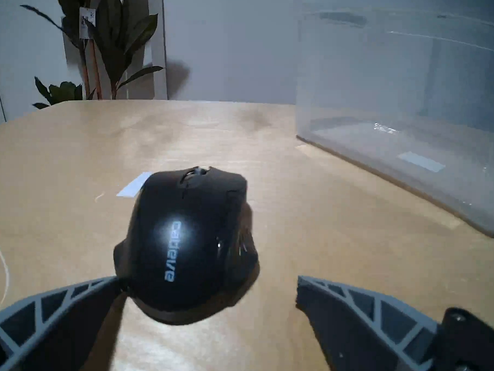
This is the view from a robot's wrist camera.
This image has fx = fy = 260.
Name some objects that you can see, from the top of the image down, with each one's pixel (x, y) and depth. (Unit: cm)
1. white paper piece: [89, 14], 97.6 cm
2. white paper piece: [433, 166], 18.0 cm
3. white paper piece: [131, 190], 21.1 cm
4. black computer mouse: [188, 253], 10.1 cm

